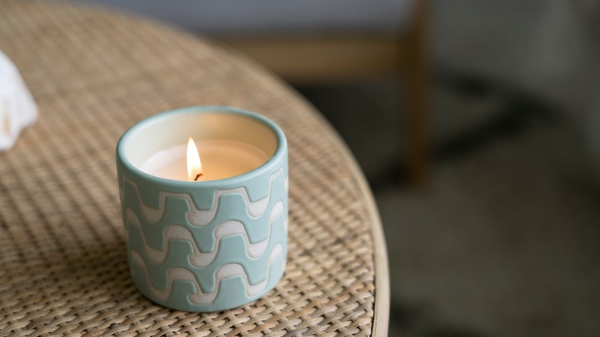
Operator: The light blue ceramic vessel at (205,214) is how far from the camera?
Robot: 0.482 m.
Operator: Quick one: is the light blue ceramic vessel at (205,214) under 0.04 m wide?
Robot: No.
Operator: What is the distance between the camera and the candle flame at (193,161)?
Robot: 0.514 m.
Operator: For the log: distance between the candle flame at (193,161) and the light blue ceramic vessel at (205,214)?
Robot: 0.042 m.
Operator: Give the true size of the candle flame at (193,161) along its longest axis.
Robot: 0.022 m.
